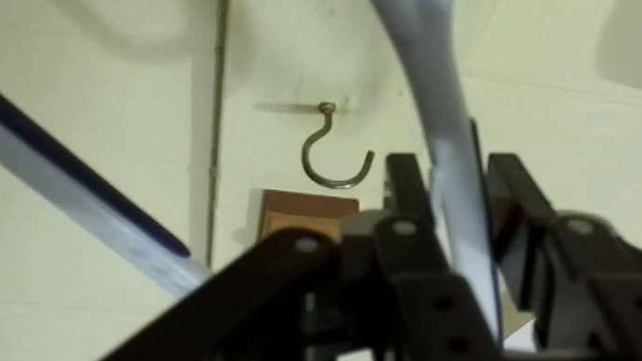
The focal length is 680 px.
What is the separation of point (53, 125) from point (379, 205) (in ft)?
0.514

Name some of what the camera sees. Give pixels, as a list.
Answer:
- white hanger (418, 0)
- bare metal hook (333, 183)

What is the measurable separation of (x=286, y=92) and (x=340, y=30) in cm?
3.7

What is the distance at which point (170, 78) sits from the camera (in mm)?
291

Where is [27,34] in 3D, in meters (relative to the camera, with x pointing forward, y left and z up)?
(0.273, 0.119, 0.059)

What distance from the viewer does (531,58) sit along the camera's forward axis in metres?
0.277

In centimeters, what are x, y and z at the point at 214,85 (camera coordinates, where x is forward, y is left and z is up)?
(29.2, 4.6, 4.1)

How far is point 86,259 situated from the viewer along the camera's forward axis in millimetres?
415

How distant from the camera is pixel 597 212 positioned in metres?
0.363

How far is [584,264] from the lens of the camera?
0.115 meters

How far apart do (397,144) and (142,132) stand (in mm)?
121

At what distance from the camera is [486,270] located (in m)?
0.161

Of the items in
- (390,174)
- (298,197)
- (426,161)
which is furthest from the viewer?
(298,197)

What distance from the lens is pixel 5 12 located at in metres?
0.264

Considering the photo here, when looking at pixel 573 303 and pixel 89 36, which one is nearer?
pixel 573 303

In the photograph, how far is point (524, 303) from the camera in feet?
0.468

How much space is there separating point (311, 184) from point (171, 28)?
3.67 inches
